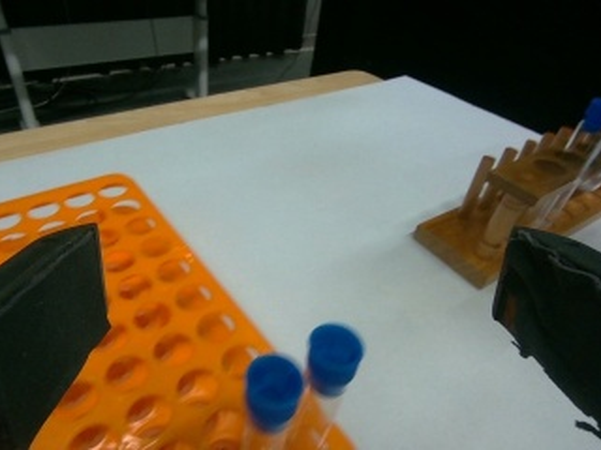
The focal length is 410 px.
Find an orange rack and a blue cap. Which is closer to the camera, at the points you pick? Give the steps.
Orange rack: pixel (154, 394), depth ≈ 17.2 cm
Blue cap: pixel (337, 345), depth ≈ 12.1 cm
Comparison: 12.1 < 17.2
Closer to the camera: blue cap
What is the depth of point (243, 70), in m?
2.424
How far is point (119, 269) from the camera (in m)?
0.225
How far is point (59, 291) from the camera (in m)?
0.071
